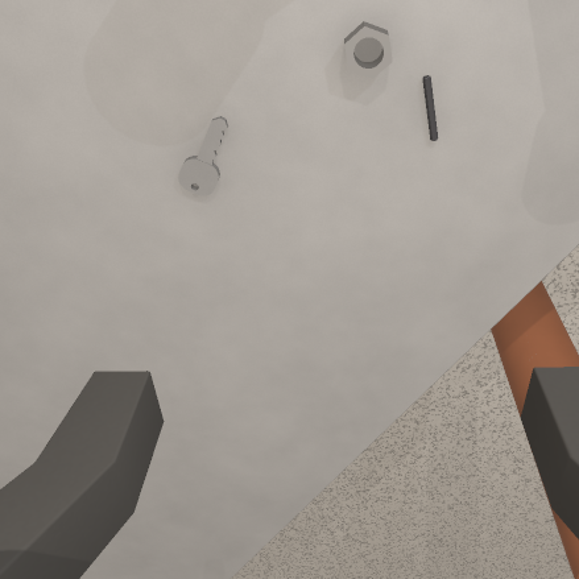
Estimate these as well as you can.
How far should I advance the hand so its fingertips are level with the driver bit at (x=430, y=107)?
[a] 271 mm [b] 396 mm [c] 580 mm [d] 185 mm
d
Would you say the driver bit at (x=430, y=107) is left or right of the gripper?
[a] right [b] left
a
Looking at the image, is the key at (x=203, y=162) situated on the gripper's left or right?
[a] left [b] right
a
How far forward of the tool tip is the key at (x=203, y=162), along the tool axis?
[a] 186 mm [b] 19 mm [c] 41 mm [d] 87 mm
a
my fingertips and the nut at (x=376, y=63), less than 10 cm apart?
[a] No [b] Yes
a
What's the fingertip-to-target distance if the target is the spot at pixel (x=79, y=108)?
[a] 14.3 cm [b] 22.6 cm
b
